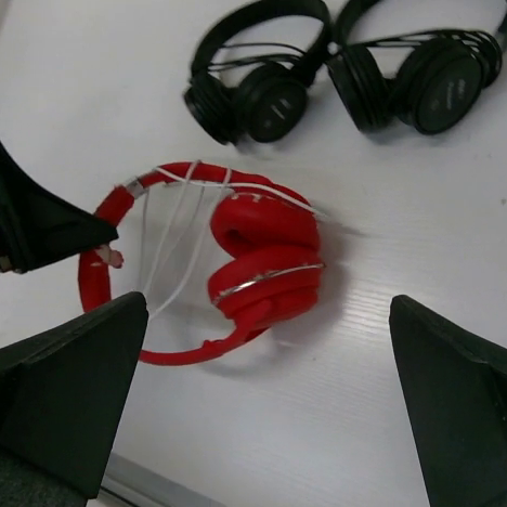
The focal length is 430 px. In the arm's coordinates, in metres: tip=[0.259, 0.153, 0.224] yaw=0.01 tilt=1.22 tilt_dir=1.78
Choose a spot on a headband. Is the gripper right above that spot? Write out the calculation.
Headband: at (503, 35)
Spot straight below the gripper: (401, 344)
Error right in the image ≈ 0.099 m
Error up in the image ≈ 0.219 m
Image right, in the arm's axes = (cos(yaw), sin(yaw)) = (cos(0.01), sin(0.01)) = (1.000, 0.010)
Image up, in the arm's axes = (-sin(yaw), cos(yaw)) = (-0.010, 1.000)
Move = error right × image right + error up × image up = 0.099 × (1.000, 0.010) + 0.219 × (-0.010, 1.000) = (0.097, 0.220) m
Goal = tip + move = (0.259, 0.153) + (0.097, 0.220) = (0.356, 0.373) m
Distance to move = √(0.097² + 0.220²) = 0.240 m
Lined up (within 0.02 m)? 0.240 ≥ 0.02, so no
